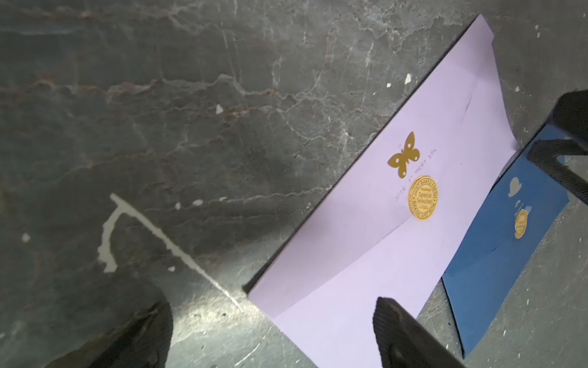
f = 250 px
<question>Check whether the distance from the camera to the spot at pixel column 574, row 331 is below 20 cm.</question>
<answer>No</answer>
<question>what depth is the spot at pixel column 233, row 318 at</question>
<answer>11.0 cm</answer>
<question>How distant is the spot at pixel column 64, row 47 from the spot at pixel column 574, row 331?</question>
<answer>61.8 cm</answer>
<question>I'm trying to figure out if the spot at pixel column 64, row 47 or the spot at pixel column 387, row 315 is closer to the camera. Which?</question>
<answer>The spot at pixel column 64, row 47</answer>
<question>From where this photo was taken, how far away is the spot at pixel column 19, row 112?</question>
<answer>6.4 cm</answer>
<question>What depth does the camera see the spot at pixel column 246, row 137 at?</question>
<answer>10.1 cm</answer>
